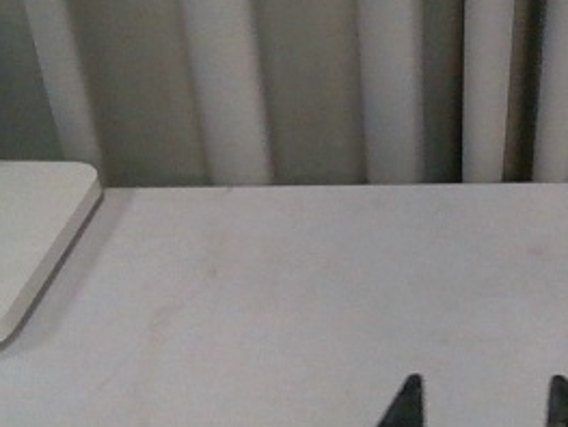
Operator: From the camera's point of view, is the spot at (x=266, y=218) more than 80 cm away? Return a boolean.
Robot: false
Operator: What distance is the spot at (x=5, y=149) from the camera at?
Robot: That's 62.1 cm.
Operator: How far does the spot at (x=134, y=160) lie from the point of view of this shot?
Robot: Its depth is about 60.6 cm.
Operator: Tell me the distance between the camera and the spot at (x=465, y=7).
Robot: Its depth is about 50.7 cm.
